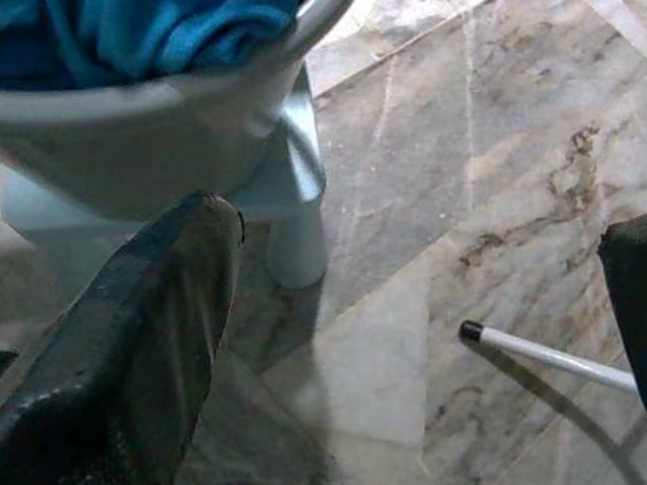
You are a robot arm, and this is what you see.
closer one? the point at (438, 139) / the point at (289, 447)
The point at (289, 447).
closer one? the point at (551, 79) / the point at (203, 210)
The point at (203, 210).
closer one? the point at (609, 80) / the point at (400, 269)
The point at (400, 269).
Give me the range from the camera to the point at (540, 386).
82.1 cm.
